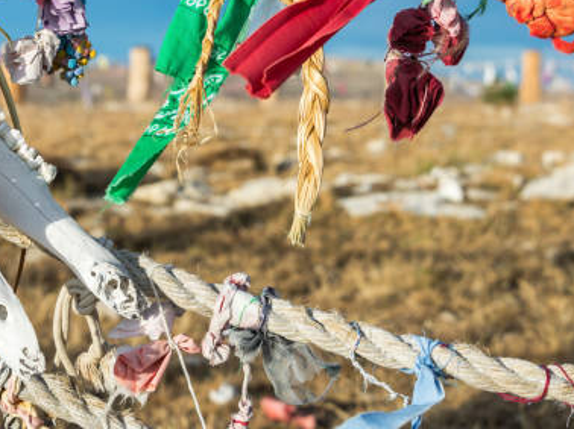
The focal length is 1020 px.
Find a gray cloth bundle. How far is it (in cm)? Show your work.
Pixel: (283, 361)
Edges: (230, 328), (324, 394)
Size in the image = sqrt((324 - 230)**2 + (394 - 328)**2) = 115 px
Physical size ~ 9.2 cm
Distance from the camera = focal length * physical size / size in the image = 1020 * 9.2 / 115 = 81.6 cm
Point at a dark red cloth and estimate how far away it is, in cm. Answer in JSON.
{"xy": [316, 18], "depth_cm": 79.0}
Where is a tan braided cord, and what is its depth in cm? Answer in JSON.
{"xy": [307, 100], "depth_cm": 81.6}
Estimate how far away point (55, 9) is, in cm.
84.1
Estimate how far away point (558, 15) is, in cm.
82.9
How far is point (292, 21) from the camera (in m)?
0.780
